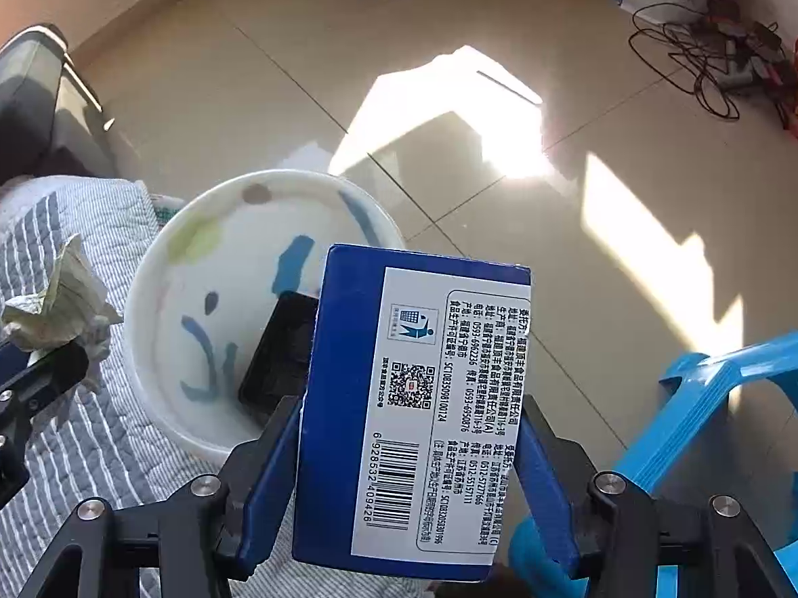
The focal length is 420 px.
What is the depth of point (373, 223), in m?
0.250
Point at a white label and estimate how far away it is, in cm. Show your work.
Pixel: (448, 364)
Opposite edges: (367, 410), (518, 429)
Size in the image = √((518 − 367)² + (429 − 410)²) = 152 px
True size ≈ 3.6 cm
Distance = focal length × true size ÷ size in the image = 420 × 3.6 ÷ 152 = 9.9 cm
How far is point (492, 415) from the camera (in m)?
0.094
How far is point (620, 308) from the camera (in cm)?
52.8
